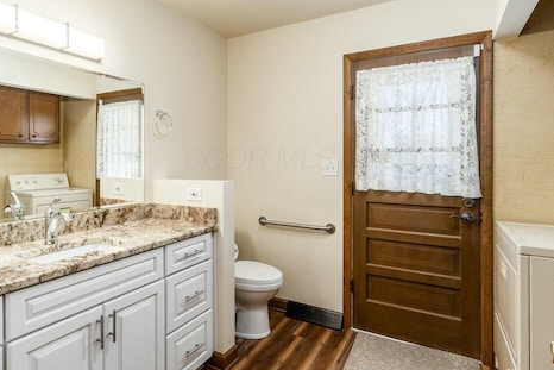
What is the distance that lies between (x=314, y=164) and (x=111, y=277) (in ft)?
5.67

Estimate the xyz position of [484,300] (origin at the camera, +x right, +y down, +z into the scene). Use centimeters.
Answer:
(129, 71, 231)

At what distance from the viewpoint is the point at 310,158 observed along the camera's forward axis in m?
2.80

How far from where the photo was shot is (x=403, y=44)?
2409mm

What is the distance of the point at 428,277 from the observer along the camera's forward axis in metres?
2.47

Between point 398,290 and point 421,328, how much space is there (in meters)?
0.27

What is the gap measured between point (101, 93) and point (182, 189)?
774 millimetres

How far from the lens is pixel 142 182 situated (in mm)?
2284

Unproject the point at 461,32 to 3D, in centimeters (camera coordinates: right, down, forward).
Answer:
(119, -99, 225)

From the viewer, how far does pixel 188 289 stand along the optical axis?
6.41ft

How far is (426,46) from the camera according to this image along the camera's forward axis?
2.33 meters

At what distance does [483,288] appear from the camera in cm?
230

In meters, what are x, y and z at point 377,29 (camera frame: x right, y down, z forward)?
(0.73, -1.14, 2.49)

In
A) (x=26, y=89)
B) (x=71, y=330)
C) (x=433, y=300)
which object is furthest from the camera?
(x=433, y=300)

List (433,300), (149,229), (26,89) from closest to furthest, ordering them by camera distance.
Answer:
(26,89), (149,229), (433,300)

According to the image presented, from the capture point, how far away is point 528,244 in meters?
1.64

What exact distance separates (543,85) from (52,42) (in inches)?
108

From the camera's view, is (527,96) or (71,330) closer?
(71,330)

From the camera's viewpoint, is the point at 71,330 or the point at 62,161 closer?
the point at 71,330

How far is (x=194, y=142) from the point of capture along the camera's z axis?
2761mm

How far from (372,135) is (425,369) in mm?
1515

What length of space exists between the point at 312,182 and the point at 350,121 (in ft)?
1.85

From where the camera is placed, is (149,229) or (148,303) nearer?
(148,303)
